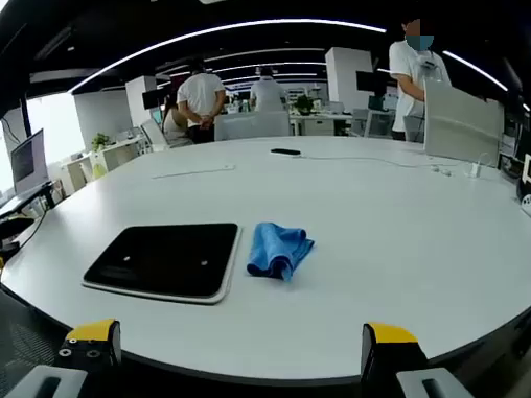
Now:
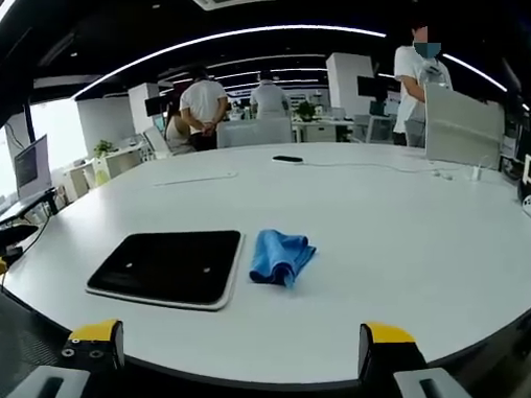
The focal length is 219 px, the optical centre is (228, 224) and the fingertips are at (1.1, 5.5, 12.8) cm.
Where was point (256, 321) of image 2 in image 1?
[253, 315]
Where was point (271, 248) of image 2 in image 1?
[269, 241]
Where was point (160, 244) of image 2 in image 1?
[157, 237]
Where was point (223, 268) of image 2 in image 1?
[220, 262]
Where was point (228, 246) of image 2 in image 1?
[225, 238]
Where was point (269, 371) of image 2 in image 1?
[267, 366]
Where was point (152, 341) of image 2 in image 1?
[148, 335]
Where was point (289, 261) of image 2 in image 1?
[286, 254]
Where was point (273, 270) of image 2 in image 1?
[271, 263]
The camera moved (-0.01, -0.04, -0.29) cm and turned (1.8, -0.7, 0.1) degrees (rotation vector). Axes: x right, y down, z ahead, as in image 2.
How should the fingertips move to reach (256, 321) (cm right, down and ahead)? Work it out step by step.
Match in image 1: (253, 315)
Lens distortion: small
Without the rotation = (253, 315) rotated by (-1.8, 0.7, -0.1) degrees = (256, 323)
Parallax in y = 323 - 321 = 2 px, too small to triangulate
Depth: about 20.4 cm
Right of the camera: about 2.8 cm
Down from the camera: about 9.8 cm
From the fingertips = (right, down, depth) - fingertips = (2.8, 9.8, 20.4) - (1.1, 5.5, 12.8) = (1.7, 4.3, 7.6) cm
Is that point where the fingertips would close? no
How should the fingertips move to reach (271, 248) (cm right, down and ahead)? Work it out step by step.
Match in image 1: (269, 241)
Lens distortion: small
Without the rotation = (269, 241) rotated by (-1.8, 0.7, -0.1) degrees = (272, 248)
Parallax in x = 272 - 271 = 1 px, too small to triangulate
Depth: about 26.1 cm
Right of the camera = (x - centre x) * depth / focal length = (271 - 228) * 26.1 / 219 = 5.1 cm
Down from the camera = (y - centre y) * depth / focal length = (248 - 224) * 26.1 / 219 = 2.9 cm
From the fingertips = (right, down, depth) - fingertips = (5.1, 2.9, 26.1) - (1.1, 5.5, 12.8) = (4.0, -2.6, 13.3) cm
Is that point where the fingertips would close? no
